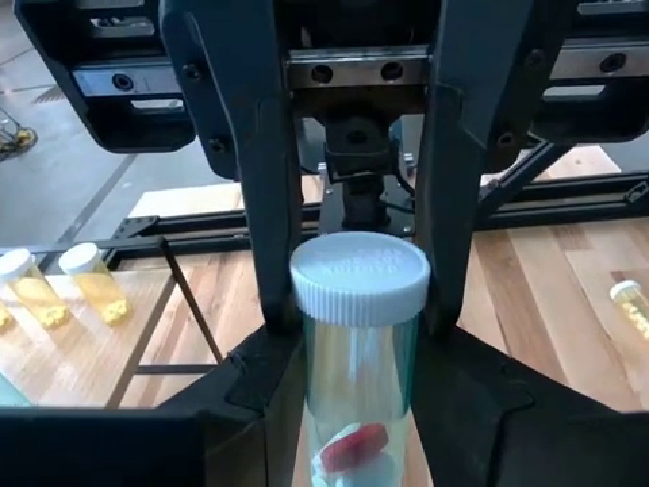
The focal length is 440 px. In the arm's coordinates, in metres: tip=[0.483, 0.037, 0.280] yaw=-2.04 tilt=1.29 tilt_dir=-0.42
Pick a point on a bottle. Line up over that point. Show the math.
Bottle: pixel (356, 355)
Going straight down, the gripper lands at: (361, 323)
Gap right in the image ≈ 0.000 m
Gap up in the image ≈ -0.021 m
Image right, in the arm's axes = (cos(yaw), sin(yaw)) = (cos(-2.04), sin(-2.04)) = (-0.452, -0.892)
Image up, in the arm's axes = (-sin(yaw), cos(yaw)) = (0.892, -0.452)
Move = gap right × image right + gap up × image up = 0.000 × (-0.452, -0.892) + (-0.021) × (0.892, -0.452) = (-0.019, 0.009) m
Target = tip + move = (0.483, 0.037) + (-0.019, 0.009) = (0.464, 0.046) m
Distance to move = √((-0.019)² + 0.009²) = 0.021 m
Lined up to begin with (within 0.02 m)? 0.021 ≥ 0.02, so no
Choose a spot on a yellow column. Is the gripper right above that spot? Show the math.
Yellow column: pixel (27, 287)
Going straight down, the gripper lands at: (361, 323)
Gap right in the image ≈ -0.246 m
Gap up in the image ≈ 0.161 m
Image right, in the arm's axes = (cos(yaw), sin(yaw)) = (cos(-2.04), sin(-2.04)) = (-0.452, -0.892)
Image up, in the arm's axes = (-sin(yaw), cos(yaw)) = (0.892, -0.452)
Move = gap right × image right + gap up × image up = -0.246 × (-0.452, -0.892) + 0.161 × (0.892, -0.452) = (0.255, 0.147) m
Target = tip + move = (0.483, 0.037) + (0.255, 0.147) = (0.738, 0.184) m
Distance to move = √(0.255² + 0.147²) = 0.294 m
Lined up (within 0.02 m)? 0.294 ≥ 0.02, so no
